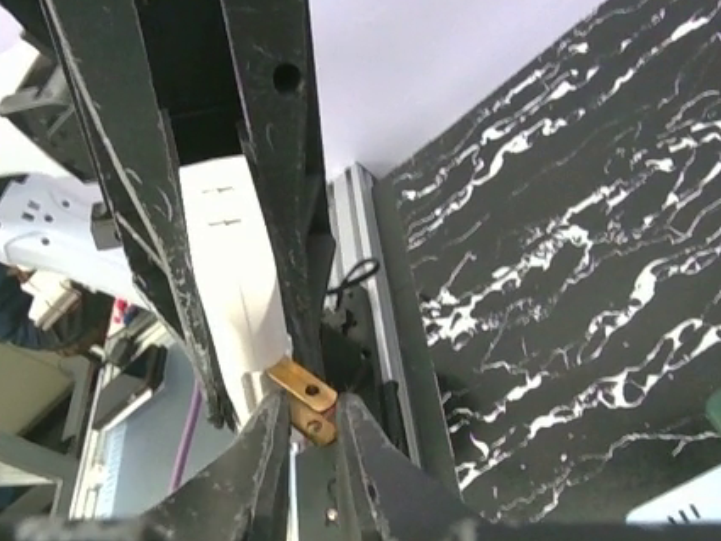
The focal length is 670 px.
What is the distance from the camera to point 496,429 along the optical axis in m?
0.484

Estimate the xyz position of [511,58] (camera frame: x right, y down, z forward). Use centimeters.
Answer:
(15.6, -22.0, 71.6)

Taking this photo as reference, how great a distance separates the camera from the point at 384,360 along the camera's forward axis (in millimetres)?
595

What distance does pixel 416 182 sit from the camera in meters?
0.724

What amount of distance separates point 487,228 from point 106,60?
0.478 metres

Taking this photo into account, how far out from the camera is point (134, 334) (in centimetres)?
103.1

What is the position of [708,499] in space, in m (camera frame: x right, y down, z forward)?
(0.176, 0.116, 0.338)

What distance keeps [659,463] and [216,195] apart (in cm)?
34.4

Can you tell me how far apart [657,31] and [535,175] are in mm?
154

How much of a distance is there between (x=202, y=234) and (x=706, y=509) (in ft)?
1.023

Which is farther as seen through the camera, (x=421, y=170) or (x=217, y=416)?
(x=421, y=170)

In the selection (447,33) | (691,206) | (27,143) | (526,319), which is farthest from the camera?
(447,33)

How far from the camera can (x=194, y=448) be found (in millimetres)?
758

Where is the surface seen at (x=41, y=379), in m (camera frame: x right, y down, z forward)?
(-1.262, 0.428, 2.530)

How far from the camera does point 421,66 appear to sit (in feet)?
2.460

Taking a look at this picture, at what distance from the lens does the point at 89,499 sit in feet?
2.904

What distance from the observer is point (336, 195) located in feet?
2.695

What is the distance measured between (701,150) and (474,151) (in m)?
0.231

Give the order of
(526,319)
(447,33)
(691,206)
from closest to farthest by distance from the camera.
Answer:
1. (691,206)
2. (526,319)
3. (447,33)

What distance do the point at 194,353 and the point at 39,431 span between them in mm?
2700

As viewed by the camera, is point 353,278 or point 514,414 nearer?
point 514,414

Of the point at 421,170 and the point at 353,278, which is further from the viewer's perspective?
the point at 421,170

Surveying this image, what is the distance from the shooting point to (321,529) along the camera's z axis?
21.38 inches
